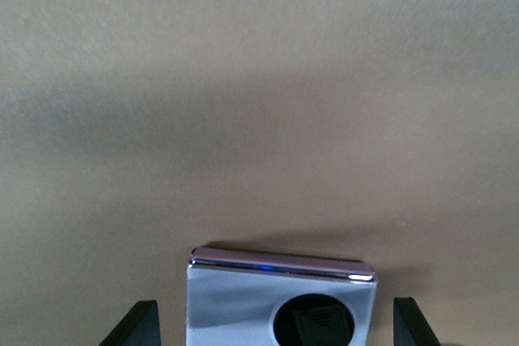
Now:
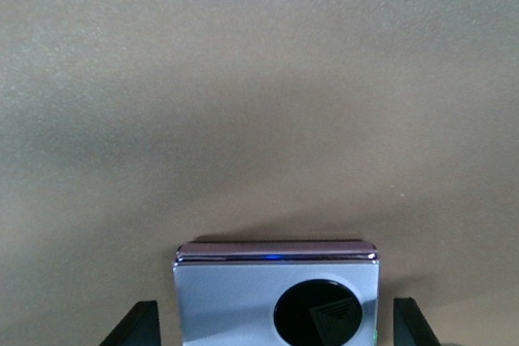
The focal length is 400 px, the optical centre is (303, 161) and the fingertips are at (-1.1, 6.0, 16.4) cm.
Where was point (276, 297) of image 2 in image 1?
[277, 306]
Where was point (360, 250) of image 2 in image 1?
[360, 271]
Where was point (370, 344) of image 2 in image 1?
out of view
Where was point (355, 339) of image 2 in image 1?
out of view
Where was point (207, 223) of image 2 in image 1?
[220, 230]
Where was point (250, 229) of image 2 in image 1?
[259, 239]
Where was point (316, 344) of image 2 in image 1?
out of view
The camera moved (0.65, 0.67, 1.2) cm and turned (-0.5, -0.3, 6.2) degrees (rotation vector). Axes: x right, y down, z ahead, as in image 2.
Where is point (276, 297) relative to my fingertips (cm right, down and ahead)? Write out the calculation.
Same point in image 1: (277, 306)
Lens distortion: small
Without the rotation = (277, 306) rotated by (0.5, 0.3, -6.2) degrees = (295, 304)
Parallax in x = 295 - 276 = 19 px
Pixels from centre = 295 - 303 = -8 px
Depth = (focal length * move right - pixels from centre * move ahead) / parallax = (400 * 0.65 - (-8) * 1.2) / 19 = (260 - (-9.6)) / 19 = 269.6 / 19 = 14.2 cm
Right of the camera = (x - centre x) * depth / focal length = (276 - 303) * 14.2 / 400 = -1.0 cm
Down from the camera = (y - centre y) * depth / focal length = (297 - 161) * 14.2 / 400 = 4.8 cm
Offset = (right, down, depth) - fingertips = (-1.0, 4.8, 14.2) - (-1.1, 6.0, 16.4) = (0.1, -1.2, -2.2) cm
Is that point where the fingertips would close? maybe
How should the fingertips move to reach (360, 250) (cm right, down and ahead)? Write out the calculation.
Same point in image 1: (360, 271)
Lens distortion: small
Without the rotation = (360, 271) rotated by (0.5, 0.3, -6.2) degrees = (373, 260)
Parallax in x = 373 - 360 = 13 px
Pixels from centre = 373 - 303 = 70 px
Depth = (focal length * move right - pixels from centre * move ahead) / parallax = (400 * 0.65 - 70 * 1.2) / 13 = (260 - 84) / 13 = 176 / 13 = 13.5 cm
Right of the camera = (x - centre x) * depth / focal length = (360 - 303) * 13.5 / 400 = 1.9 cm
Down from the camera = (y - centre y) * depth / focal length = (250 - 161) * 13.5 / 400 = 3.0 cm
Offset = (right, down, depth) - fingertips = (1.9, 3.0, 13.5) - (-1.1, 6.0, 16.4) = (3.0, -3.0, -2.9) cm
Is that point where the fingertips would close? no
